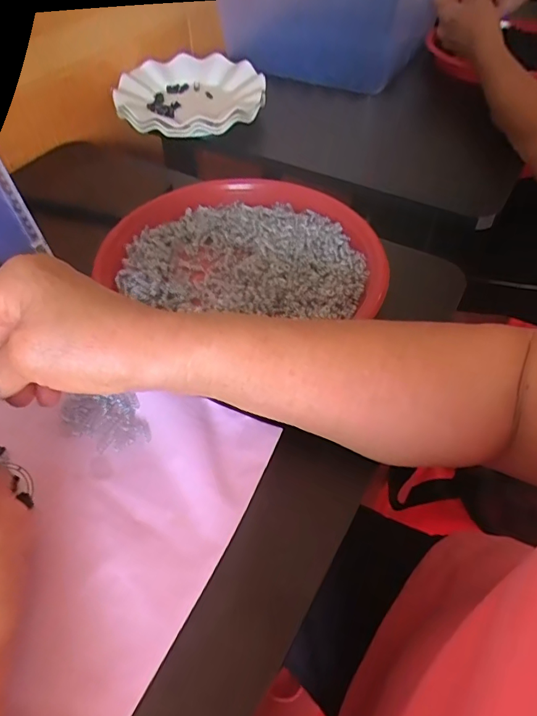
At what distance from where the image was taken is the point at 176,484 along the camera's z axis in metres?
0.303

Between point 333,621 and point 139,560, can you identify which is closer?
point 139,560

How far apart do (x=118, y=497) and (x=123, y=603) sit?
6.3 cm

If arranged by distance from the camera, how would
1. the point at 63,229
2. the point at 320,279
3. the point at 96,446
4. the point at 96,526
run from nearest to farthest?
the point at 96,526
the point at 96,446
the point at 320,279
the point at 63,229

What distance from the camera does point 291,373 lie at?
265 mm

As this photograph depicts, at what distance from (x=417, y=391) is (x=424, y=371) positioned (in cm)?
1.2

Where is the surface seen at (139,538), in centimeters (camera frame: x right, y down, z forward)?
(-7.5, 10.5, 28.2)

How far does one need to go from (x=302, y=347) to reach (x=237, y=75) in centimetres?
50.6

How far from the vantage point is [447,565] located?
0.395m

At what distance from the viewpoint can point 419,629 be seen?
0.326 meters

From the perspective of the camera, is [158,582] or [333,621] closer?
[158,582]

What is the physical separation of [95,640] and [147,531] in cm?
6.0

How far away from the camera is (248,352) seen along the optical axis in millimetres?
258

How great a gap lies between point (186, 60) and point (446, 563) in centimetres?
66.0

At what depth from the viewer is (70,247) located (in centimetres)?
51.8

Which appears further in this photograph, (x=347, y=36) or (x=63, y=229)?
(x=347, y=36)

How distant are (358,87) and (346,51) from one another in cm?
5.9

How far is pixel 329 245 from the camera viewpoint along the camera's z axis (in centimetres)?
42.6

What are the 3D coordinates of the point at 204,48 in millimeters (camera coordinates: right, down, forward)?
(-94, -454, 712)

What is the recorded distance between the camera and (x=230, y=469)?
12.06 inches

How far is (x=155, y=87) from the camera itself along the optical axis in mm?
622

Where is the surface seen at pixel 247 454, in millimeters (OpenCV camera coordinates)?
(-14, 62, 312)

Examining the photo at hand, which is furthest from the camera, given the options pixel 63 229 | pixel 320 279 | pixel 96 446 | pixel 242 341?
pixel 63 229
